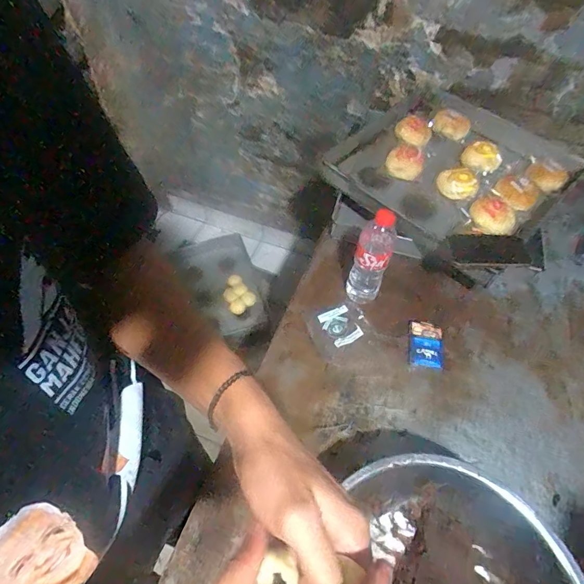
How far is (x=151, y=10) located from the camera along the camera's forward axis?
1.326 m

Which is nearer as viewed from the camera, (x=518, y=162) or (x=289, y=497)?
(x=289, y=497)

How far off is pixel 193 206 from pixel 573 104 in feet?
4.852

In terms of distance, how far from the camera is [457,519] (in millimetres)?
603

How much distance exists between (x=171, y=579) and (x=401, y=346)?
533 mm

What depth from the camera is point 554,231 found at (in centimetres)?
93.5

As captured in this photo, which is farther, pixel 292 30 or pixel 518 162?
pixel 292 30

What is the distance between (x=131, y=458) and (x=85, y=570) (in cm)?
8.3

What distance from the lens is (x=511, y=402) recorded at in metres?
0.752

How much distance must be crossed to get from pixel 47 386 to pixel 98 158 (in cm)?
17.5

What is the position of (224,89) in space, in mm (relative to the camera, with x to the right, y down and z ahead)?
(-238, -715, 1411)

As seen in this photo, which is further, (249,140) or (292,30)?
(249,140)

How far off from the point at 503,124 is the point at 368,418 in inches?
38.00

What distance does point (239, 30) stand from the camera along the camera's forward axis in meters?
1.208

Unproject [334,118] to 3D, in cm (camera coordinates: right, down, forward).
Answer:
(13.9, -56.4, 129.5)

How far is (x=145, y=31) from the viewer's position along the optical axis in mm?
1372

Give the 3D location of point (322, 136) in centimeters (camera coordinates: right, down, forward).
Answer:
(10.7, -53.7, 137.3)

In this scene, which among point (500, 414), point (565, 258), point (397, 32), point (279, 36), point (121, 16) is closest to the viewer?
point (500, 414)

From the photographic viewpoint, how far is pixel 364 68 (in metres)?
1.241

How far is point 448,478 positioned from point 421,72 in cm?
106.1

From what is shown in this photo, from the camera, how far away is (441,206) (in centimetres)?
91.6

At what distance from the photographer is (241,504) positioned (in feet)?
2.021

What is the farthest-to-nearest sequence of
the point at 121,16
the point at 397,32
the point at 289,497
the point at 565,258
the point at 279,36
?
the point at 121,16 > the point at 279,36 > the point at 397,32 > the point at 565,258 > the point at 289,497
